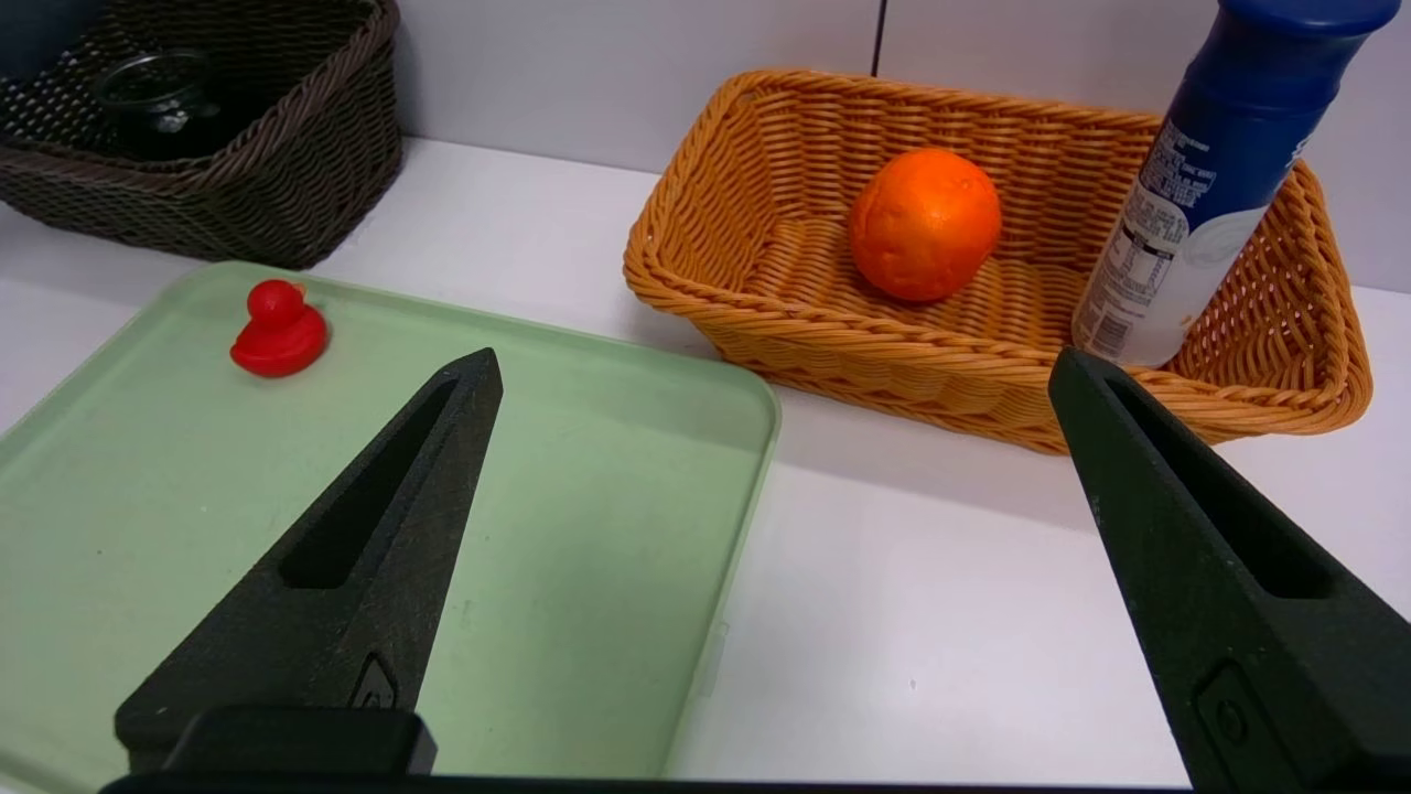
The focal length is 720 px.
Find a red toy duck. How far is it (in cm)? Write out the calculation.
Pixel: (278, 330)
Opposite edges: (269, 377), (300, 284)
Size in pixels = sqrt((300 - 269)^2 + (377 - 284)^2) = 98 px
Physical size ≈ 5.3 cm
Depth = focal length * physical size / size in pixels = 720 * 5.3 / 98 = 38.9 cm
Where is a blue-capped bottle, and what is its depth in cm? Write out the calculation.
Pixel: (1201, 189)
Opposite edges: (1163, 124), (1274, 196)
Size in pixels = sqrt((1274 - 1163)^2 + (196 - 124)^2) = 132 px
Physical size ≈ 4.8 cm
Depth = focal length * physical size / size in pixels = 720 * 4.8 / 132 = 26.2 cm
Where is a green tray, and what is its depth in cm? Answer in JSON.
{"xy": [550, 528], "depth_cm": 32.9}
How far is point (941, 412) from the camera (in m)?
0.347
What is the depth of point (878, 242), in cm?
35.6
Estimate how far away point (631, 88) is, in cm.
45.3
